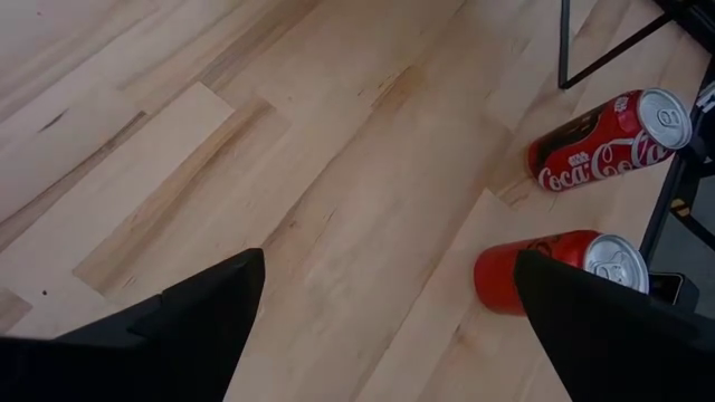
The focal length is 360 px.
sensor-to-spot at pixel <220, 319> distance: 3.1in
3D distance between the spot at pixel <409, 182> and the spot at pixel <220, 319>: 11.2in
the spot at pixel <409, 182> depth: 13.8in
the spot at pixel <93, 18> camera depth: 11.9in
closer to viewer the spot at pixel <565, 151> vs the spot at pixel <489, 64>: the spot at pixel <565, 151>
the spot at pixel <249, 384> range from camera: 10.8in
